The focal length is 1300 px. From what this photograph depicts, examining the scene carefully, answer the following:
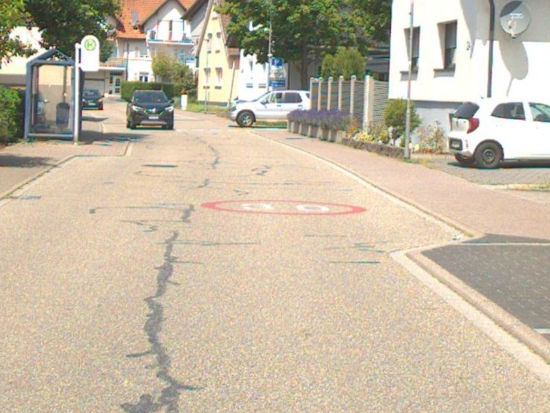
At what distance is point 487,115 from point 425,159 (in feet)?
7.85

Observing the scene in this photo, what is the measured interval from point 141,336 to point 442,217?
9536 mm

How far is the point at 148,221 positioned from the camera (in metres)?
16.0

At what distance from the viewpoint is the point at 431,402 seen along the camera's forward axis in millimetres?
6871

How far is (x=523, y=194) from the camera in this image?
21.8 meters

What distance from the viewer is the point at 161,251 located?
13.0m

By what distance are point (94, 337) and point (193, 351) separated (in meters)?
0.80

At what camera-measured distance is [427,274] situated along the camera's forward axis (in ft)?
38.7

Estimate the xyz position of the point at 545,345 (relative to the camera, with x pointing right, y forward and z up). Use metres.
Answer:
(1.70, 8.29, -0.83)

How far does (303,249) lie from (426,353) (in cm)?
520

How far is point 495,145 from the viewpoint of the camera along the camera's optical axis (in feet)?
93.5

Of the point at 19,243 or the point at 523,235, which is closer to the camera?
the point at 19,243

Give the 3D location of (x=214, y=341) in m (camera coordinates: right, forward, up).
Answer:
(-0.38, 8.31, -0.81)

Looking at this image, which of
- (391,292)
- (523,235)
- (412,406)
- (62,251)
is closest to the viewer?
(412,406)

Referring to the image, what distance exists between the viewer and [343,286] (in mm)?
10881

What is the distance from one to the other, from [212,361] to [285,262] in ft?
15.4

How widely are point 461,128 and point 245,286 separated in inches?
746

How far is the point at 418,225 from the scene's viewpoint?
16375 mm

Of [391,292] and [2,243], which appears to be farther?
[2,243]

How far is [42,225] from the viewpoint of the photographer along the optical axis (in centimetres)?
1531

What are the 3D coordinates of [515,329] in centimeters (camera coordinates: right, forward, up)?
(164, 898, -79)

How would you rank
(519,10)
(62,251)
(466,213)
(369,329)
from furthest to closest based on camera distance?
(519,10) > (466,213) > (62,251) > (369,329)
